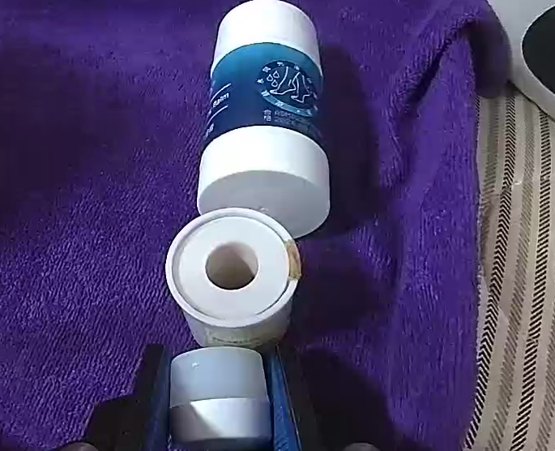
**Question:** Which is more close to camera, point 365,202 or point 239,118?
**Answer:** Point 239,118

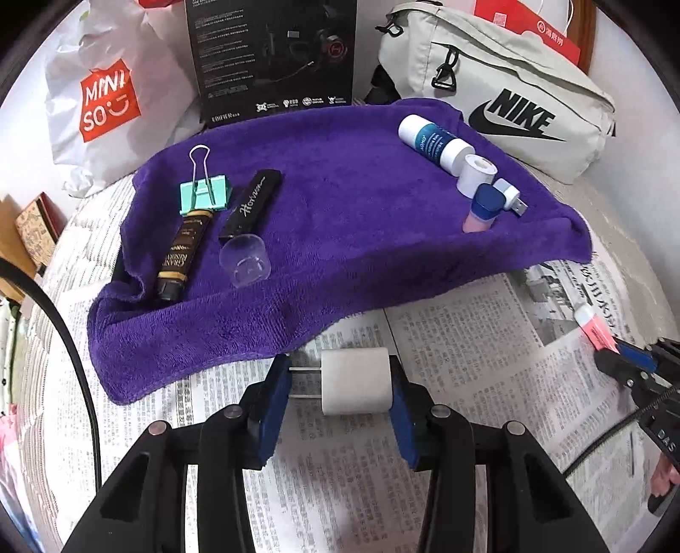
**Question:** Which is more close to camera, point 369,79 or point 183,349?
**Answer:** Point 183,349

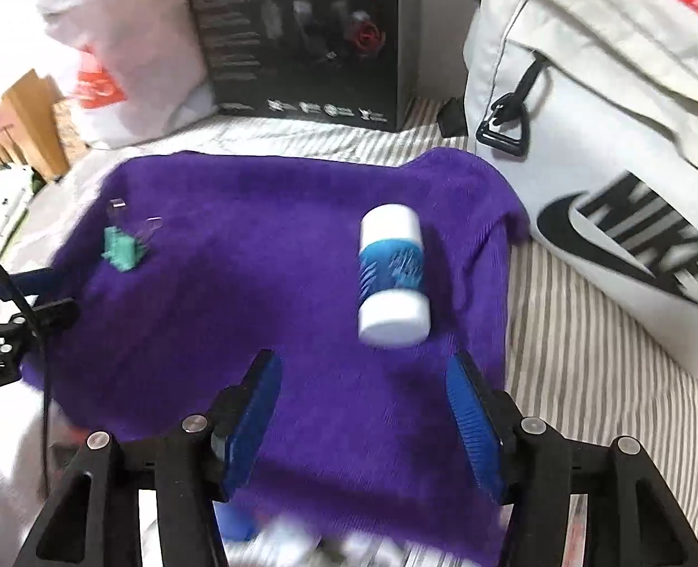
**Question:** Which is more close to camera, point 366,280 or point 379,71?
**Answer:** Point 366,280

